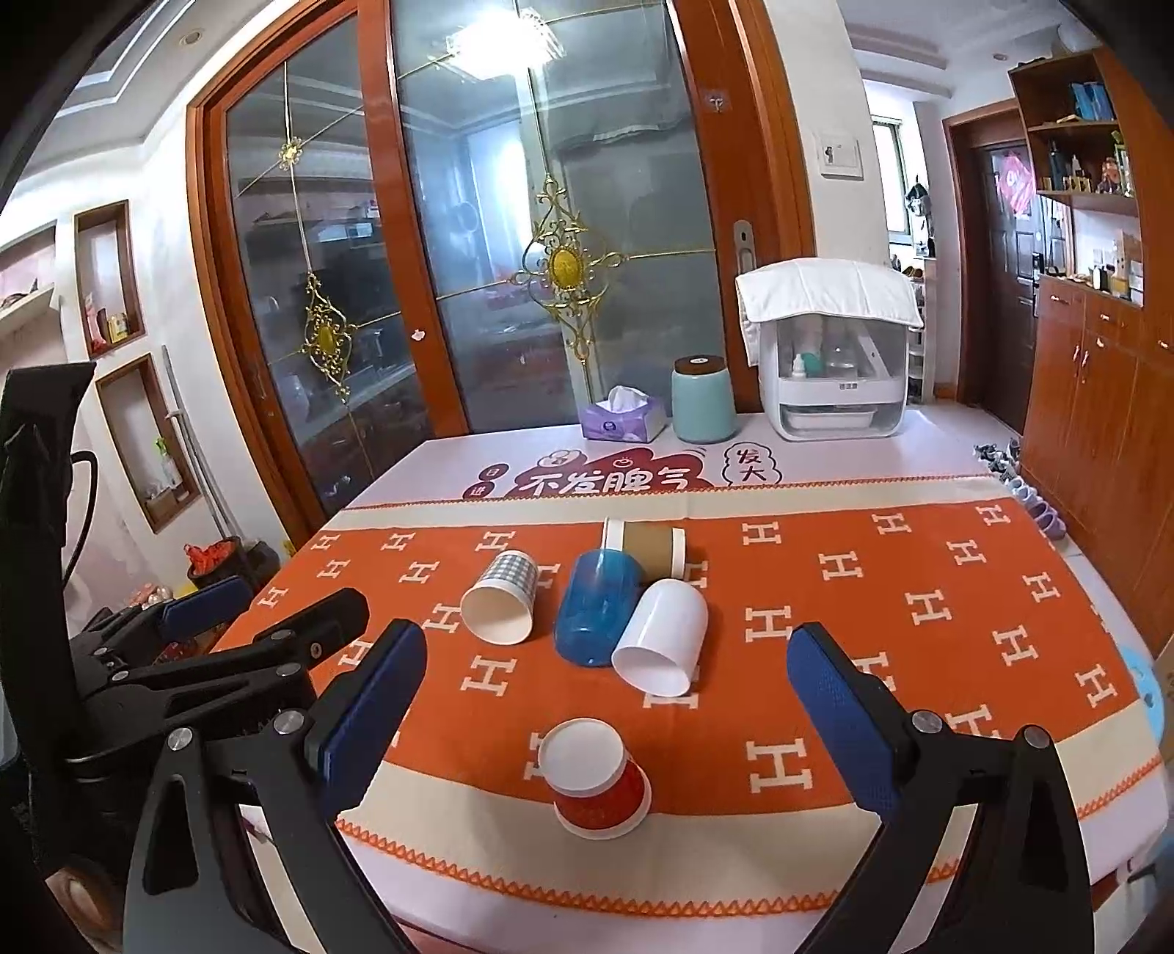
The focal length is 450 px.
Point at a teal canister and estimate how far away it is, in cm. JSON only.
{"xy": [703, 392], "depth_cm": 72.8}
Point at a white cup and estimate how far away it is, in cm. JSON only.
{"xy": [658, 650], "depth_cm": 33.3}
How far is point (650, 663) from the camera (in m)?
0.349
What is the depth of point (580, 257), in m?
0.805
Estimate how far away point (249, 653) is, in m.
0.089
